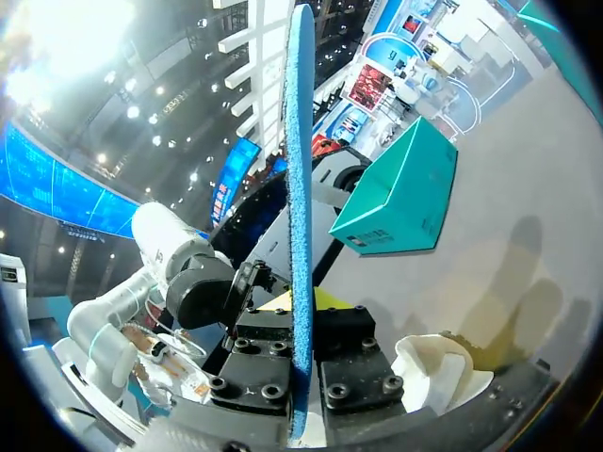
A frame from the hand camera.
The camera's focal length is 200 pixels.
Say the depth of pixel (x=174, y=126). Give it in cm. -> I'd estimate 440.9 centimeters.
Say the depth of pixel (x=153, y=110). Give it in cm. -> I'd estimate 353.6 centimeters.
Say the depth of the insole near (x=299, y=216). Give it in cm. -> I'd estimate 6.5 centimeters.
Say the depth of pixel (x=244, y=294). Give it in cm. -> I'd estimate 20.9 centimeters.
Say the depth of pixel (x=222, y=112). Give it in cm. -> I'd estimate 556.2 centimeters.
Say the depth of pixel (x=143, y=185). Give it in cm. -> I'd estimate 446.0 centimeters.
